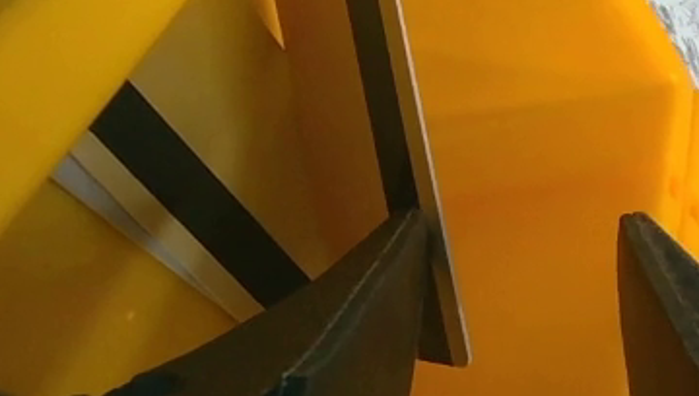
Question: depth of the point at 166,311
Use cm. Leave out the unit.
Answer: 17.1

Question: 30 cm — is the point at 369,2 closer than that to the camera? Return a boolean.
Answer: true

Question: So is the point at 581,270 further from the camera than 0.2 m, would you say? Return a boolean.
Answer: false

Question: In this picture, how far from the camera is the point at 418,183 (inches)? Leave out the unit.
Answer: 6.0

